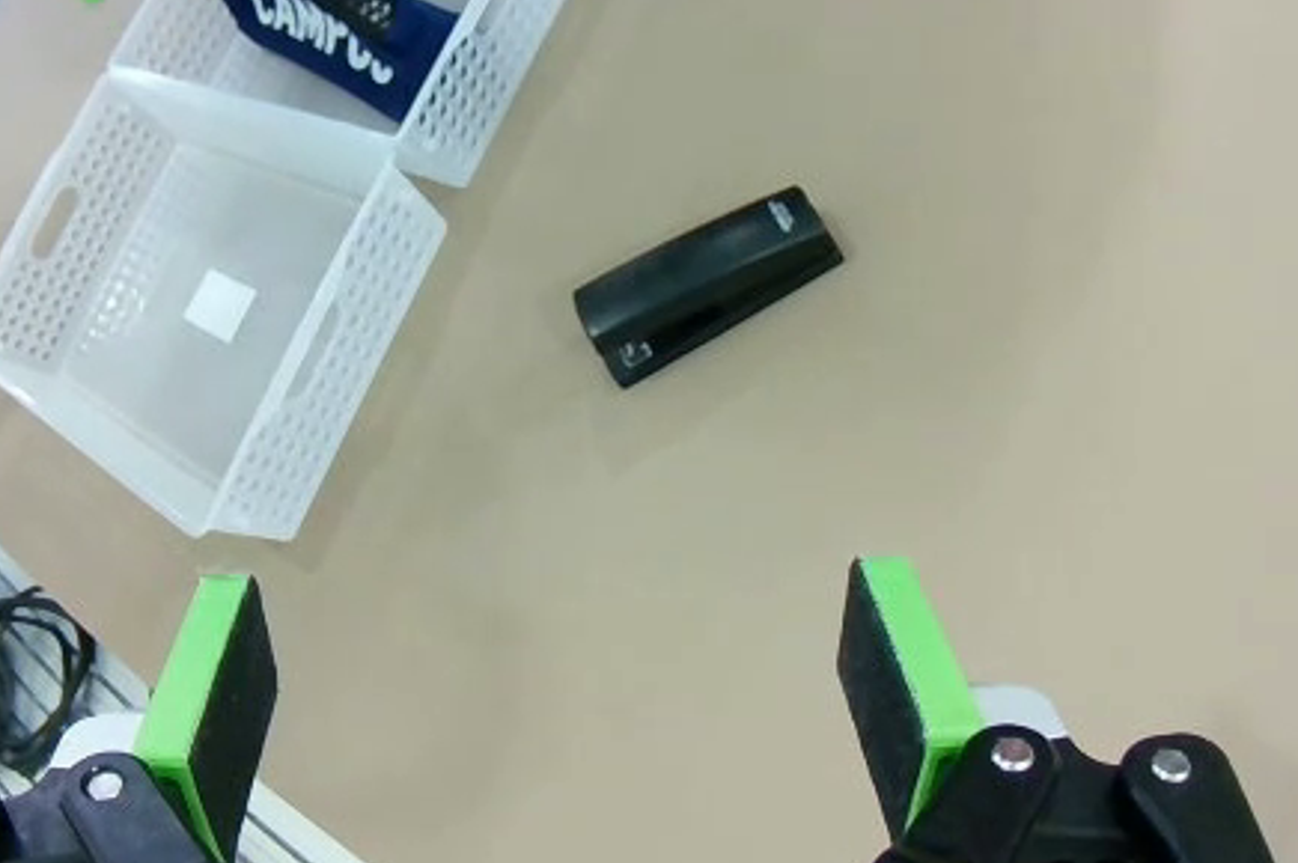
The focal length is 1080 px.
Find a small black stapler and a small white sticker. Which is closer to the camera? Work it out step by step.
Small black stapler: pixel (695, 287), depth ~ 45.6 cm
Small white sticker: pixel (224, 302), depth ~ 64.6 cm
Comparison: 45.6 < 64.6
Closer to the camera: small black stapler
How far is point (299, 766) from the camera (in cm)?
50.3
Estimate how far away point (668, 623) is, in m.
0.45
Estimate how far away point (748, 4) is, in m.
0.55
